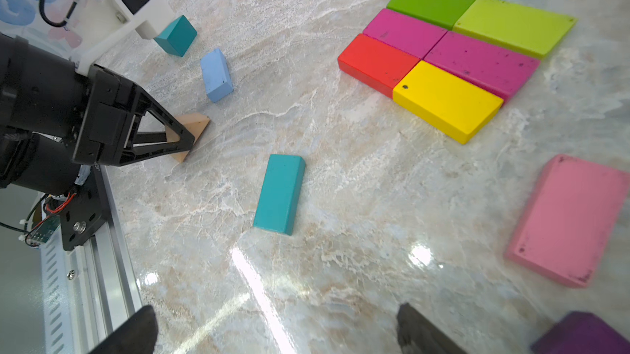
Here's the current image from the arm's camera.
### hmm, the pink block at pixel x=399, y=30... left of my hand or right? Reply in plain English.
In this image, the pink block at pixel x=399, y=30 sits on the gripper's right.

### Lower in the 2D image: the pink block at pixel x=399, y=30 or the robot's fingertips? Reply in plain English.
The robot's fingertips are lower in the 2D image.

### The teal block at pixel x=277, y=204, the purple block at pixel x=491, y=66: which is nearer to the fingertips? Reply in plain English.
Between the purple block at pixel x=491, y=66 and the teal block at pixel x=277, y=204, the end-of-arm tool is nearest to the teal block.

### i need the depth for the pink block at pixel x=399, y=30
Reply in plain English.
The z-distance from the camera to the pink block at pixel x=399, y=30 is 204 mm.

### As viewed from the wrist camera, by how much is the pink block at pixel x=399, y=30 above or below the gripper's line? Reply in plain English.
Viewed through the wrist-mounted camera, the pink block at pixel x=399, y=30 is displaced vertically from the gripper's boresight by 100 mm up.

